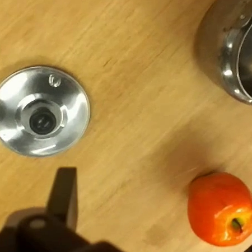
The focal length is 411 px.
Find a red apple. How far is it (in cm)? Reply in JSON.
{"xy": [221, 210], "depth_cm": 42.0}
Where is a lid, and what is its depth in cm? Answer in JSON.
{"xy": [20, 80], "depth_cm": 37.6}
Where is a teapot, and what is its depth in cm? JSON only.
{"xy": [227, 53], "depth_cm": 35.4}
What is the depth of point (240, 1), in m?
0.351
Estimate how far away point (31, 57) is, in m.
0.379
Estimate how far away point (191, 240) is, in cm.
53.8
